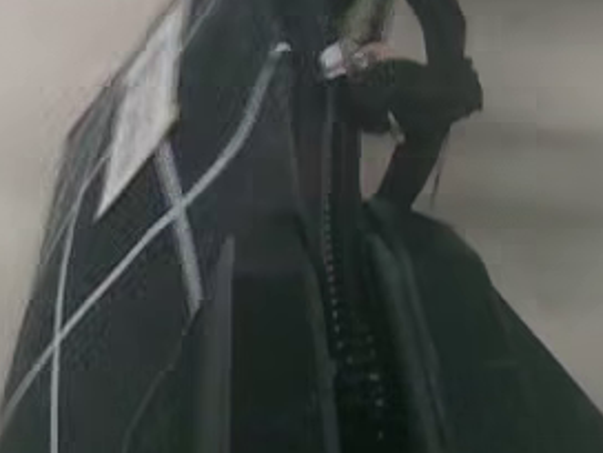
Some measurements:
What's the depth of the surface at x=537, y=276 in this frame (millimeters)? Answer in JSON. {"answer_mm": 216}
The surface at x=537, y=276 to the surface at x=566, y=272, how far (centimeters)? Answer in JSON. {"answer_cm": 0.7}
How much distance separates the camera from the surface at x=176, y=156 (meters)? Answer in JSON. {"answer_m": 0.143}
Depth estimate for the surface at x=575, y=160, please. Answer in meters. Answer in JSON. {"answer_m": 0.253}
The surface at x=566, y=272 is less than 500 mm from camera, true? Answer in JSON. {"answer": true}
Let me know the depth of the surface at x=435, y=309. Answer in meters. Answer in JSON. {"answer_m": 0.072}
